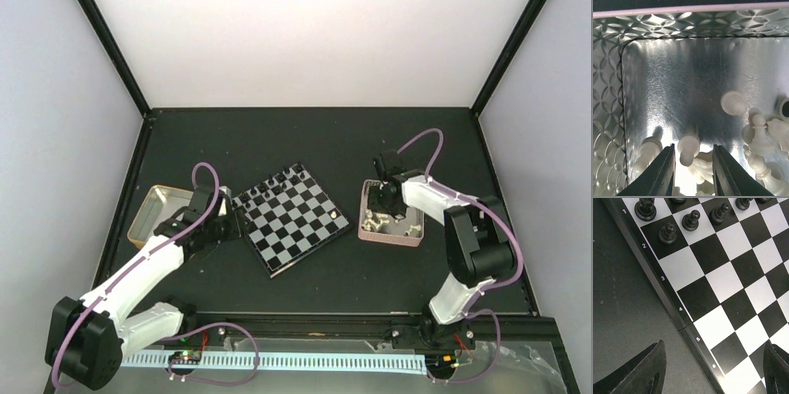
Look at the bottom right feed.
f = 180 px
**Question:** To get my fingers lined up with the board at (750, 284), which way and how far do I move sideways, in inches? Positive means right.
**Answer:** 1.5

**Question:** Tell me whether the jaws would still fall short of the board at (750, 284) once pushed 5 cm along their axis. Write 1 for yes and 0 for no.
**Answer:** 1

